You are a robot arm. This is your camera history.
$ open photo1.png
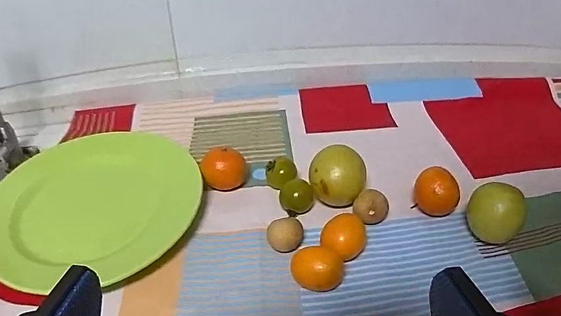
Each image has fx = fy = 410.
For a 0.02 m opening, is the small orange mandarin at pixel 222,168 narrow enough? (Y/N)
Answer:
N
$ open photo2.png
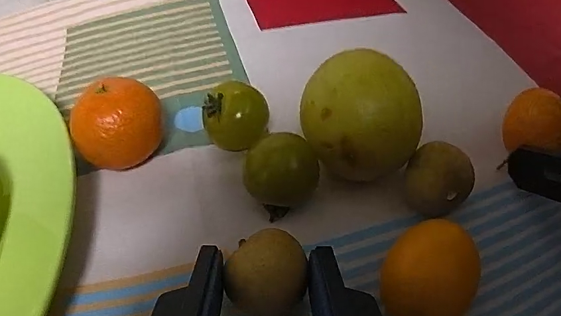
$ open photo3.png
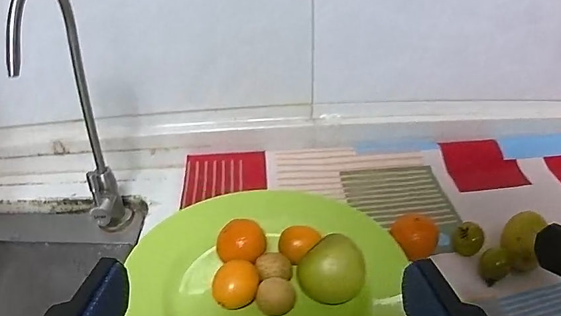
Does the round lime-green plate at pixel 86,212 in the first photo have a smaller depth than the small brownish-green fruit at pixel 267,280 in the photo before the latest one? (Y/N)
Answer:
N
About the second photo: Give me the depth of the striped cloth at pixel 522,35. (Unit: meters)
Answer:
0.244
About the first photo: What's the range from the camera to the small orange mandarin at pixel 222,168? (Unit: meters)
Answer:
0.356
